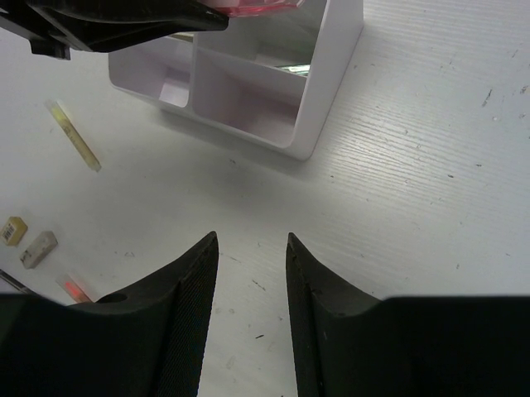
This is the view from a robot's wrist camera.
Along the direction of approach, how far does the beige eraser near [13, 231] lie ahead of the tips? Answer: 150 millimeters
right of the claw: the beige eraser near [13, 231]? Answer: no
